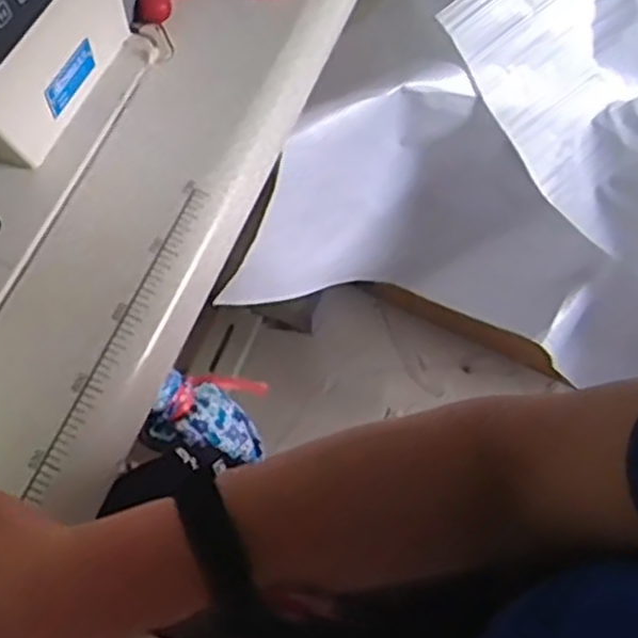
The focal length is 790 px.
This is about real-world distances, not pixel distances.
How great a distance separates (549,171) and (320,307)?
0.581m

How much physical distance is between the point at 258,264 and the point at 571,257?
0.987ft

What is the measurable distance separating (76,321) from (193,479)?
8.34 inches

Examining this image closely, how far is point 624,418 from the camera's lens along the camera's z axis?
1.186ft

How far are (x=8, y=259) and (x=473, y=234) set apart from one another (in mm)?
484

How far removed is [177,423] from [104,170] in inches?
10.27

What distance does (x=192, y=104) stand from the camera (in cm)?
57.3

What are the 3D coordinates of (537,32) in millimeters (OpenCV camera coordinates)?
(201, -264, 721)

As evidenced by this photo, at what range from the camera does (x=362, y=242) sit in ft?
2.787

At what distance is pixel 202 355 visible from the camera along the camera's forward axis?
122.7cm

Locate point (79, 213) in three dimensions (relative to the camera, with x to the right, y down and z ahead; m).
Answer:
(-0.165, -0.072, 0.532)

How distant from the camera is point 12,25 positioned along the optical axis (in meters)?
0.437

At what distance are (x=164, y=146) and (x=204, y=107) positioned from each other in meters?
0.044

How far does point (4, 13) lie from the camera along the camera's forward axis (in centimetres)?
43.0

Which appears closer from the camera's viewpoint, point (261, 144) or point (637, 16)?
point (261, 144)

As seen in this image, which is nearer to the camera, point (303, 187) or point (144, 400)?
point (144, 400)

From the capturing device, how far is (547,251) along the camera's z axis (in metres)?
0.787

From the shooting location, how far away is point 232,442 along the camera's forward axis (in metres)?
0.720

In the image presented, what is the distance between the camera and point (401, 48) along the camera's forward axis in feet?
2.662

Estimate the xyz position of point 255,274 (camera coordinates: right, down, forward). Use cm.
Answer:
(-6.2, -4.4, 77.2)

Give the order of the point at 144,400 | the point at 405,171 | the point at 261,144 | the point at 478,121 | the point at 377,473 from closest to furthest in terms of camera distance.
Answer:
the point at 377,473 → the point at 144,400 → the point at 261,144 → the point at 478,121 → the point at 405,171

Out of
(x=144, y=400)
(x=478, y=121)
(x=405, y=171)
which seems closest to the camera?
(x=144, y=400)

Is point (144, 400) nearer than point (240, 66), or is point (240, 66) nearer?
point (144, 400)
